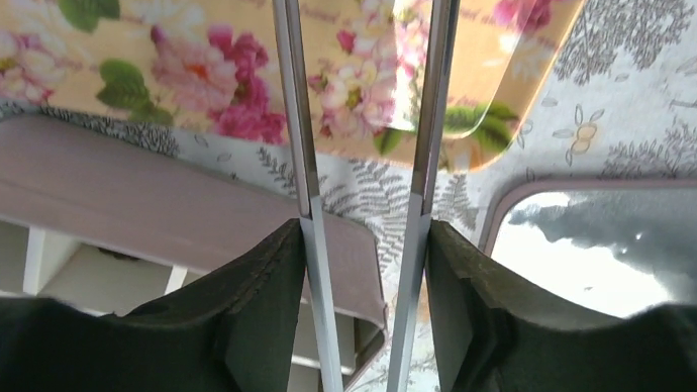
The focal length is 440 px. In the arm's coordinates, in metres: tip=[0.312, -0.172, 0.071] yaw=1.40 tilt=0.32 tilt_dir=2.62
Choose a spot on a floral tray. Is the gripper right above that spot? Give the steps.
Floral tray: at (109, 19)
Spot straight below the gripper: (357, 158)
Gap right in the image ≈ -0.087 m
Gap up in the image ≈ 0.060 m
Image right, in the arm's axes = (cos(yaw), sin(yaw)) = (cos(1.40), sin(1.40)) = (0.170, 0.985)
Image up, in the arm's axes = (-sin(yaw), cos(yaw)) = (-0.985, 0.170)
Move = gap right · image right + gap up · image up = -0.087 · (0.170, 0.985) + 0.060 · (-0.985, 0.170) = (-0.074, -0.075) m
New position = tip + move = (0.312, -0.172) + (-0.074, -0.075) = (0.238, -0.247) m
Distance to move = √((-0.074)² + (-0.075)²) = 0.105 m
Lined up (within 0.02 m)? 0.105 ≥ 0.02, so no
